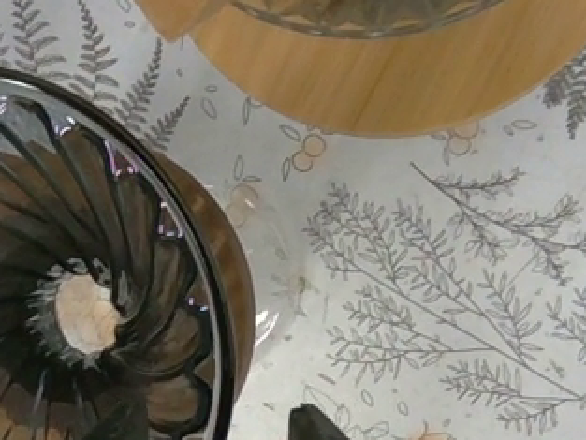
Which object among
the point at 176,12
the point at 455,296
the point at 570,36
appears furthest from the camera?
the point at 455,296

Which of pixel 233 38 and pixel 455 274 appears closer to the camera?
pixel 233 38

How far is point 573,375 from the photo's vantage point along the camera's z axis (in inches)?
13.00

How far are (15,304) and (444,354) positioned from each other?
190 millimetres

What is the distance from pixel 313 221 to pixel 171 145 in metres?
0.07

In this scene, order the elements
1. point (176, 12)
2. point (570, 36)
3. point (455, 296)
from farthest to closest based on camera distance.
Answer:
1. point (455, 296)
2. point (570, 36)
3. point (176, 12)

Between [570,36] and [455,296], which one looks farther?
[455,296]

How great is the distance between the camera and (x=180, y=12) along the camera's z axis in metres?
0.13

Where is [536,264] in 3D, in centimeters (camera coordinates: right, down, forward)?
(9.6, 1.9, 33.3)

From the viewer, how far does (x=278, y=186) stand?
1.145 ft

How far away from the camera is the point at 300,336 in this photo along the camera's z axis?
34.8 cm

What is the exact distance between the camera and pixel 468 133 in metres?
0.34

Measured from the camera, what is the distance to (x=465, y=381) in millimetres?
337

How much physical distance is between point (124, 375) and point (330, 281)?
0.15 meters

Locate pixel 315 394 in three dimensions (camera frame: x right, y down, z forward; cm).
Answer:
(0.9, 7.5, 34.7)

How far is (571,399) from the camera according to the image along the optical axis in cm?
33.0

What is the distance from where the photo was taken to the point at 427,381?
339mm

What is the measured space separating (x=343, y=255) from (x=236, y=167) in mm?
59

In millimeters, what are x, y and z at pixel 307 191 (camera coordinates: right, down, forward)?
(5, -11, 347)

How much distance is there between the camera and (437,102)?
199mm

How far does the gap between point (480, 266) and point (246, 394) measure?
0.11 meters

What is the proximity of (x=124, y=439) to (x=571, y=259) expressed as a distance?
25.3cm
